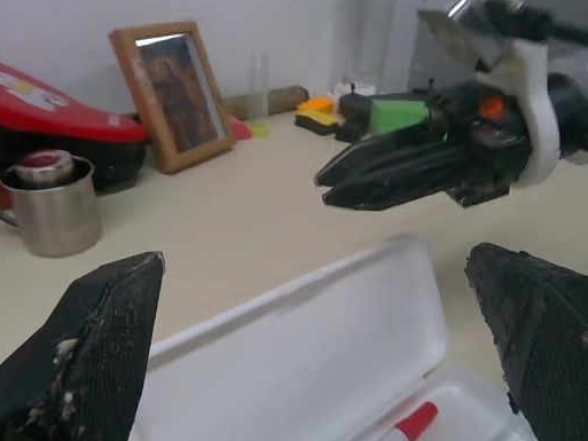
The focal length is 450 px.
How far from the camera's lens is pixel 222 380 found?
0.712 ft

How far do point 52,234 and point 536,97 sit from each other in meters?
0.395

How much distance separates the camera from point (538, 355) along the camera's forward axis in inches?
3.08

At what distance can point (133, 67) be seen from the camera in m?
0.565

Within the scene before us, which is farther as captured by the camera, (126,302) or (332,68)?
(332,68)

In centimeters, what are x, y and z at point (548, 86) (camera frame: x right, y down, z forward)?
(13.5, -7.1, 24.5)

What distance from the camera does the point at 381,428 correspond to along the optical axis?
27.0 centimetres

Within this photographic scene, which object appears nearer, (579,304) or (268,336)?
(579,304)

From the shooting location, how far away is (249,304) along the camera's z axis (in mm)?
227

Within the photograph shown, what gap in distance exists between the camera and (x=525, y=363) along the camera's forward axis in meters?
0.082

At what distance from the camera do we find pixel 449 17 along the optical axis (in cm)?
18.7

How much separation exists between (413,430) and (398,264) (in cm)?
9.8

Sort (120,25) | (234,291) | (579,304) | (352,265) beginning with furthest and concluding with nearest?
1. (120,25)
2. (234,291)
3. (352,265)
4. (579,304)

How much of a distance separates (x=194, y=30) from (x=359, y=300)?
20.83 inches

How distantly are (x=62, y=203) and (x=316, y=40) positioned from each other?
654 mm

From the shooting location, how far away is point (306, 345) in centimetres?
24.5

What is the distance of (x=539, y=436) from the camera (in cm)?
7.8

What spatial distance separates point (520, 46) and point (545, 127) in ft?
0.153

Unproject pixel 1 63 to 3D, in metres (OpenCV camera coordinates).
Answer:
(-0.376, -0.203, 0.571)

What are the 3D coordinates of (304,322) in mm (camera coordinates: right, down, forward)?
(5, 55, 245)

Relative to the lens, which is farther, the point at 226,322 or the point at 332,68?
the point at 332,68

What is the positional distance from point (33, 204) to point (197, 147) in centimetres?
28.1

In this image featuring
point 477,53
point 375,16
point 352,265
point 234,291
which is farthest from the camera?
point 375,16
